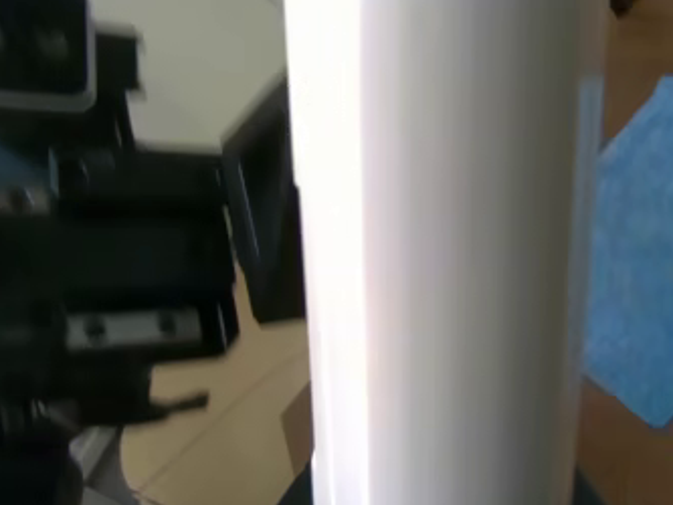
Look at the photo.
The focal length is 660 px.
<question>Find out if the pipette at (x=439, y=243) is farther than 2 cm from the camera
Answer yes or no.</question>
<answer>Yes.</answer>
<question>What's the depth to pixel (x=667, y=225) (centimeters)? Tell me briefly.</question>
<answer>The range from the camera to pixel (x=667, y=225) is 53 cm.</answer>
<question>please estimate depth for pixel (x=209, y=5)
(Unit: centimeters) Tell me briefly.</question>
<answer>The distance between the lens and pixel (x=209, y=5) is 151 cm.</answer>
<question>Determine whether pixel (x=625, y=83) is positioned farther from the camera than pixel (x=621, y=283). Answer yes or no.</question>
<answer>Yes.</answer>
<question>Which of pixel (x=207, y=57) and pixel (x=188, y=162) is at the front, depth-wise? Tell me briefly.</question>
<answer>Looking at pixel (x=207, y=57) and pixel (x=188, y=162), the camera sits closer to pixel (x=188, y=162).</answer>
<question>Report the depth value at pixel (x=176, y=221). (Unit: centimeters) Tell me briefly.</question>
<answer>The range from the camera to pixel (x=176, y=221) is 22 cm.</answer>
